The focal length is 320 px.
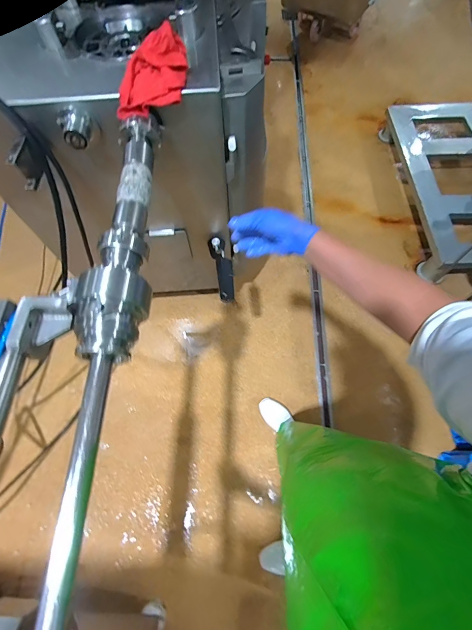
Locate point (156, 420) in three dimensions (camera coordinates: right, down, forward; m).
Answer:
(-0.367, 0.488, 1.476)

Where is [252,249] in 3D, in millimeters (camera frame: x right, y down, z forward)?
(31, -126, 608)

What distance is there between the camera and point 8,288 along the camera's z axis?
1762mm

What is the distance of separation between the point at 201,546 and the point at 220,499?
178 millimetres

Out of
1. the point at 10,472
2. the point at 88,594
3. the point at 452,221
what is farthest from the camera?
the point at 452,221

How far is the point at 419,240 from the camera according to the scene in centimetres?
180.0

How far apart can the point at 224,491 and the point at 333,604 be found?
1.219 meters

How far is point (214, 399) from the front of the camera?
1506 mm

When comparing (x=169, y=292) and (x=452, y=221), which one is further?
(x=452, y=221)

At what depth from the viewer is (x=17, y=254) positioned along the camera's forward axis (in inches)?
70.19

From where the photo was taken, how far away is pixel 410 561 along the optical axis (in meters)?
0.211

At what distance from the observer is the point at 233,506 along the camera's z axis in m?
1.319

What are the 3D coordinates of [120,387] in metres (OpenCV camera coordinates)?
(-0.549, 0.343, 1.515)

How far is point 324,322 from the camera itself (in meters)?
1.608

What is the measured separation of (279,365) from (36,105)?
128.2cm

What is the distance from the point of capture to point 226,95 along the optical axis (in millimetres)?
757

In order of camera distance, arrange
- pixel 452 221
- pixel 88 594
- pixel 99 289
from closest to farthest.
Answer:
pixel 99 289, pixel 88 594, pixel 452 221

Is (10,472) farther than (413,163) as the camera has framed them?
No

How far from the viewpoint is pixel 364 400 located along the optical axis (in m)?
1.462

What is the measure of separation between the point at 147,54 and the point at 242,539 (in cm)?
159.4

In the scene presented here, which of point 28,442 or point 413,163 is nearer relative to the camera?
point 28,442

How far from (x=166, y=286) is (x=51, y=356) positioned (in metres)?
0.671

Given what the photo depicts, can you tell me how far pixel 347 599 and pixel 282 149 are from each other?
7.674 ft
